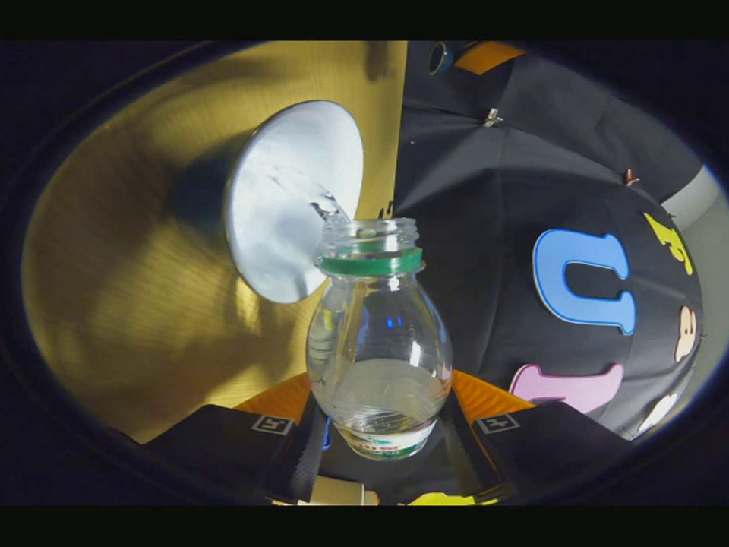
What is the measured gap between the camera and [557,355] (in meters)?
0.285

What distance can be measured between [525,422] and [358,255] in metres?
0.101

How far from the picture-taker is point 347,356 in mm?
82

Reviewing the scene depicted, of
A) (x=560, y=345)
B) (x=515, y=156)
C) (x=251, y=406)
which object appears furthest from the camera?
(x=515, y=156)

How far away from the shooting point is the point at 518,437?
1.71 inches

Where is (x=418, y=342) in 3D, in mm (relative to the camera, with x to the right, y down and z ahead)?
(21, 30, 83)

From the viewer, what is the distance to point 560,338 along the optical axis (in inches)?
11.80

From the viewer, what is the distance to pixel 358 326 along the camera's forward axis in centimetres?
8.3

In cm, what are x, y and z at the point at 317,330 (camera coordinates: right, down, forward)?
(-2.0, 2.6, 9.1)

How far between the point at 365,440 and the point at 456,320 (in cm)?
37.6

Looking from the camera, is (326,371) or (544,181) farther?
(544,181)

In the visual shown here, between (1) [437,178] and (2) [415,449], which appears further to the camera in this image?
(1) [437,178]

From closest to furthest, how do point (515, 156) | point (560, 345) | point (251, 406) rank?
point (251, 406)
point (560, 345)
point (515, 156)

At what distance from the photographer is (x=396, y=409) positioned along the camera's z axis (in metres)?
0.080

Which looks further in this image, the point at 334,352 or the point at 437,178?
the point at 437,178

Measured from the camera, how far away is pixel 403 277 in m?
0.084

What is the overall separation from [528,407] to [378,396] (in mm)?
72

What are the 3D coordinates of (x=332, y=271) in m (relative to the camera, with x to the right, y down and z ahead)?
(-0.012, -0.001, 0.083)

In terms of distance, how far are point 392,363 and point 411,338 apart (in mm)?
13

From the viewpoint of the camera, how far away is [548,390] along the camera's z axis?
25.5cm

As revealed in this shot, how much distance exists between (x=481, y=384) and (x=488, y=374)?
12.34 inches

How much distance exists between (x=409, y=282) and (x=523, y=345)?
1.306ft

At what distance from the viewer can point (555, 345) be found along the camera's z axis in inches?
11.76
